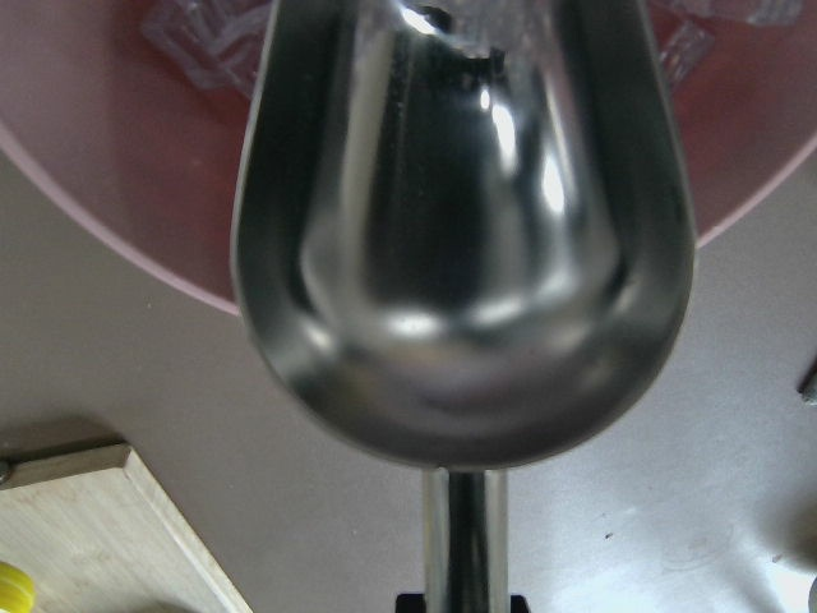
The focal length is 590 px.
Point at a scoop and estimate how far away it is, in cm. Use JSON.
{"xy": [464, 245], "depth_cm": 11.8}
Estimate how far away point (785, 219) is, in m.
0.281
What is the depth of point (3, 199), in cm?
22.1
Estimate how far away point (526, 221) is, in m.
0.119
